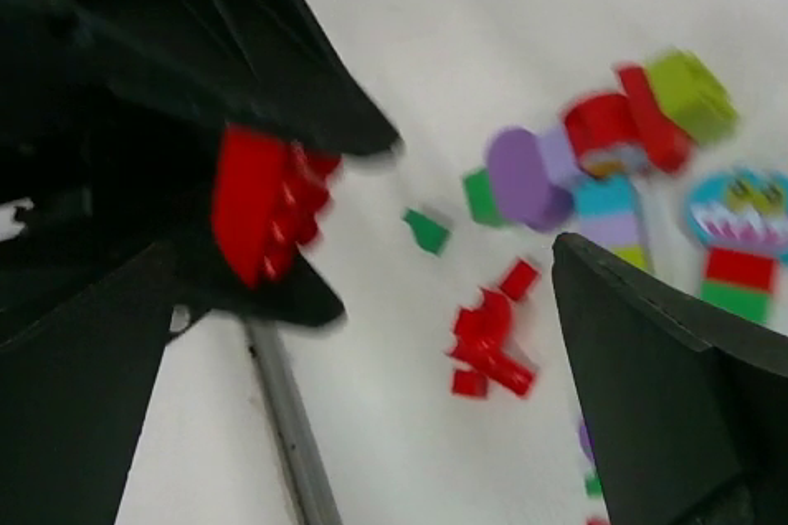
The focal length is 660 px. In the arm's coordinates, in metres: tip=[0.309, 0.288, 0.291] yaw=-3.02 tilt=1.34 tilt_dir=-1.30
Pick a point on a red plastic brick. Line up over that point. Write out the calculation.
Red plastic brick: at (734, 268)
Going straight down, the gripper lands at: (632, 371)
Offset right in the picture ≈ 0.064 m
Offset up in the picture ≈ 0.043 m
Picture right, in the arm's axes = (cos(yaw), sin(yaw)) = (cos(-3.02), sin(-3.02)) = (-0.993, -0.121)
Picture up, in the arm's axes = (-sin(yaw), cos(yaw)) = (0.121, -0.993)
Move = offset right × picture right + offset up × picture up = 0.064 × (-0.993, -0.121) + 0.043 × (0.121, -0.993) = (-0.058, -0.050) m
New position = tip + move = (0.309, 0.288) + (-0.058, -0.050) = (0.251, 0.238) m
Distance to move = √((-0.058)² + (-0.050)²) = 0.077 m
Lined up already (within 0.02 m)? 0.077 ≥ 0.02, so no
